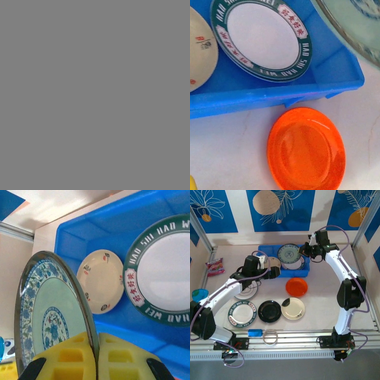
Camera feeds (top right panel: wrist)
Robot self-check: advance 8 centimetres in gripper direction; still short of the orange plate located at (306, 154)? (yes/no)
yes
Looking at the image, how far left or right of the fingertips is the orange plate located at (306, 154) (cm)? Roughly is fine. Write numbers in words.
two centimetres right
